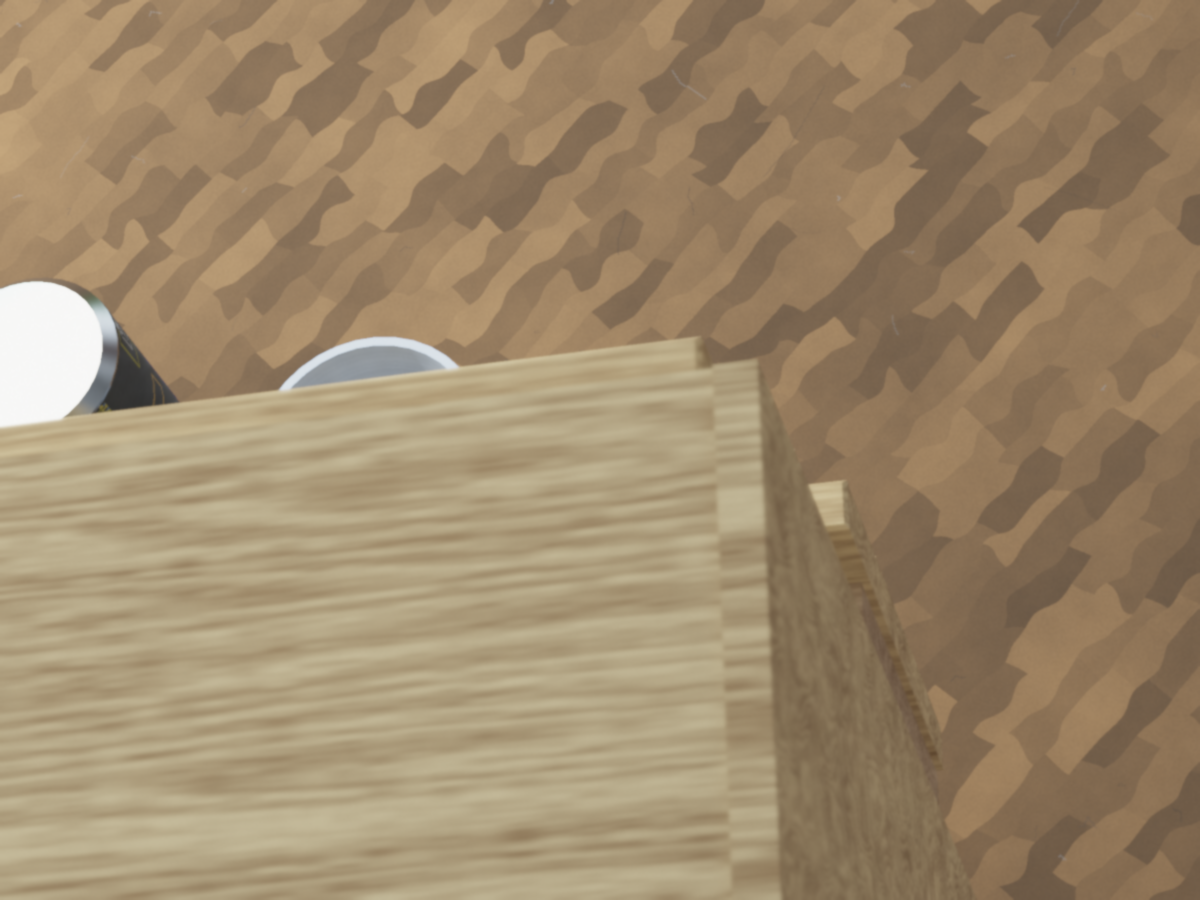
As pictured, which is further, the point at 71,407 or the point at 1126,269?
the point at 1126,269

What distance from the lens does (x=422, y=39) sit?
1181 mm

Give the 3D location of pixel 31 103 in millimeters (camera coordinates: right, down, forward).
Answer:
(-224, -137, 1212)

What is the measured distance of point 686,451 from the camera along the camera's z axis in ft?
1.620

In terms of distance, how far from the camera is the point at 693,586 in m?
0.483

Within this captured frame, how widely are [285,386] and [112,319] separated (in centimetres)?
6.1

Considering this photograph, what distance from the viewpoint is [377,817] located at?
47.8 centimetres

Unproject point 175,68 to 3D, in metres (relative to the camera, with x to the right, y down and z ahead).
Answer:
(-0.166, -0.149, 1.203)

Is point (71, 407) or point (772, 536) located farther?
point (71, 407)

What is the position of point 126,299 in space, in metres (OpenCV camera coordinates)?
(-0.179, -0.057, 1.160)

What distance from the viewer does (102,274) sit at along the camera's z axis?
1.168 meters

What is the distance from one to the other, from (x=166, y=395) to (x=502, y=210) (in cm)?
15.8

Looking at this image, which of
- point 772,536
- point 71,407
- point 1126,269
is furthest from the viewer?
point 1126,269

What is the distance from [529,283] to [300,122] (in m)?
0.123

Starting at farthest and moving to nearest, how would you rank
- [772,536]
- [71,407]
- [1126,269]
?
[1126,269] > [71,407] > [772,536]

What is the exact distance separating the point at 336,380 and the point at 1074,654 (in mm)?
262

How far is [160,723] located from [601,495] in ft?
0.262

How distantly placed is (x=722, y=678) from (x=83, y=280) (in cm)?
73.3

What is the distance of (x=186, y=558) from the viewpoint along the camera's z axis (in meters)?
0.507

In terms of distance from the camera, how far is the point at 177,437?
20.38 inches

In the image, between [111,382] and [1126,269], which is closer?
[111,382]

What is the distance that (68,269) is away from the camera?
3.847 feet

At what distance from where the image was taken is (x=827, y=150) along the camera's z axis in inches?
43.96
